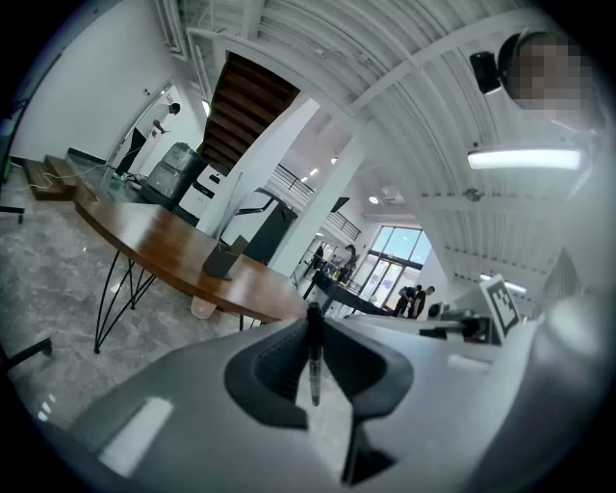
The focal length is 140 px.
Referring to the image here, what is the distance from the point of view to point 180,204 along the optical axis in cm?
163.2

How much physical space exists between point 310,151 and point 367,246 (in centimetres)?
550.7

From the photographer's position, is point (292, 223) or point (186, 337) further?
point (292, 223)

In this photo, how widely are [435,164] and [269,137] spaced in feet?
7.124

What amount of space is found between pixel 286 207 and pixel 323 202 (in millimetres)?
528

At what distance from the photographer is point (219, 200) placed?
129.9cm

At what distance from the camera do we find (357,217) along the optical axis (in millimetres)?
7152

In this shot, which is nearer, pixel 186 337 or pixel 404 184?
pixel 186 337

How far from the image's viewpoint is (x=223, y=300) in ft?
1.202

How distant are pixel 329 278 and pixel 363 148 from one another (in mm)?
1631

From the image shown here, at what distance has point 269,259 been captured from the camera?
176.8 cm

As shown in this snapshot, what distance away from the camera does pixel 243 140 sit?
2.149m

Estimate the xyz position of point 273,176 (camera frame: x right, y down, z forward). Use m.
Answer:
(-1.752, -3.392, 6.521)

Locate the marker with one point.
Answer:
[314,356]

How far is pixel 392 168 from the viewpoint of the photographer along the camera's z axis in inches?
70.54

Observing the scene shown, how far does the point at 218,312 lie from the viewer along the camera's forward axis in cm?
118.7

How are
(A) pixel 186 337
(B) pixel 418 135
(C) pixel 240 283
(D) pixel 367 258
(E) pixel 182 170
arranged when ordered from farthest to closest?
(D) pixel 367 258 > (E) pixel 182 170 > (B) pixel 418 135 > (A) pixel 186 337 > (C) pixel 240 283

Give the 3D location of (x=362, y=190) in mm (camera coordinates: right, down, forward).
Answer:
(2651, -2866, 6851)
